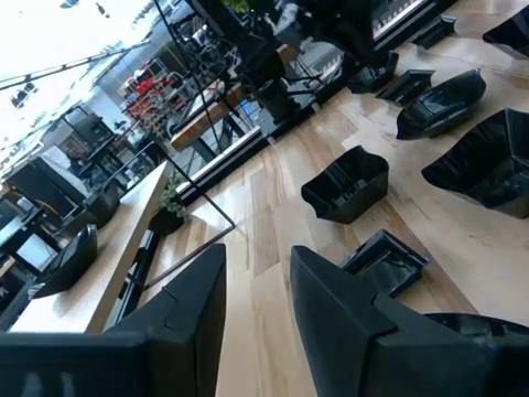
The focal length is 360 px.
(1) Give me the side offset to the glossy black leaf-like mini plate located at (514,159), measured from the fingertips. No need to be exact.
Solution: 23 cm right.
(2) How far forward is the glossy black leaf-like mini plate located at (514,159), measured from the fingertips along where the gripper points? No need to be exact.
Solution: Roughly 20 cm ahead of the tips.
